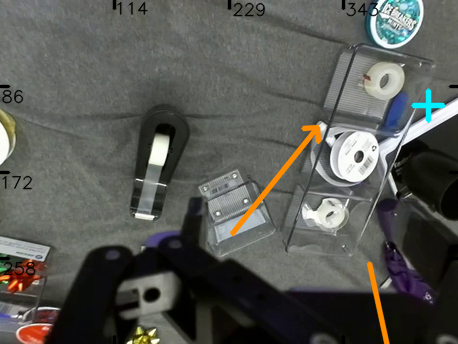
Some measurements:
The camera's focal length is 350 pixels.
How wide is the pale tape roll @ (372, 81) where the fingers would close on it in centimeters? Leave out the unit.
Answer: 6.1
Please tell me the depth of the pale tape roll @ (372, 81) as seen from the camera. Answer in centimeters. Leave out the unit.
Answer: 53.5
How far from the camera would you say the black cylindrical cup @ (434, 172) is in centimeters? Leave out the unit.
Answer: 52.8
